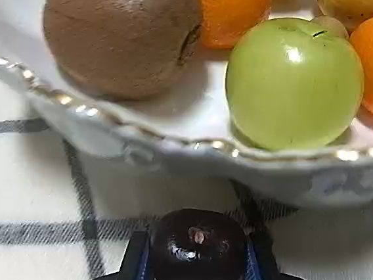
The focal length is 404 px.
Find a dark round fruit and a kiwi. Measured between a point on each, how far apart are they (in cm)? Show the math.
Dark round fruit: pixel (198, 254), depth ≈ 10.7 cm
Kiwi: pixel (120, 22), depth ≈ 12.7 cm
Gap in the image plane ≈ 7.4 cm
Depth gap = 12.7 − 10.7 = 2.0 cm
Total distance = √(gap in the image plane² + depth gap²) = √(7.4² + 2.0²) = 7.7 cm
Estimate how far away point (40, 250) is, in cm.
13.4
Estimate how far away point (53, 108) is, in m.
0.085
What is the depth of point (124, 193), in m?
0.149
